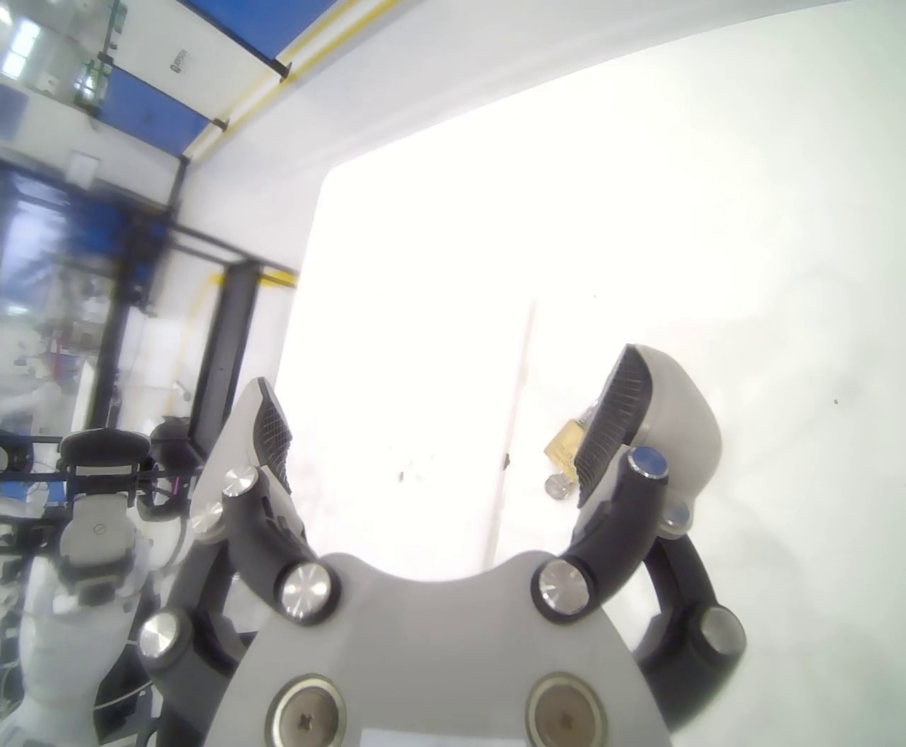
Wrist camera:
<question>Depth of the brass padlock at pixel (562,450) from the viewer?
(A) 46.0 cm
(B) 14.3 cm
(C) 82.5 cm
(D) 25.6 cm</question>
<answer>D</answer>
